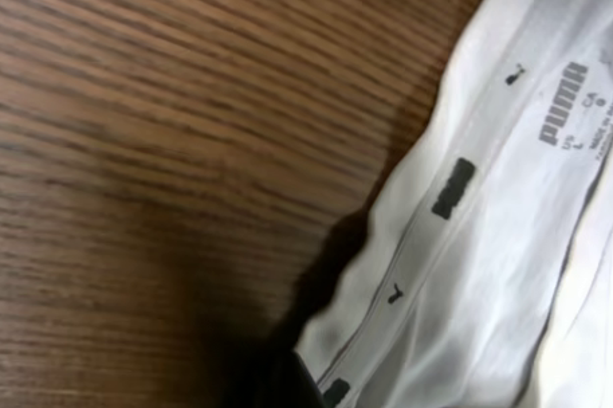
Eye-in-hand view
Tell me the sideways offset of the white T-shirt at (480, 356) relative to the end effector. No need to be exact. 6 centimeters to the right, more or less.
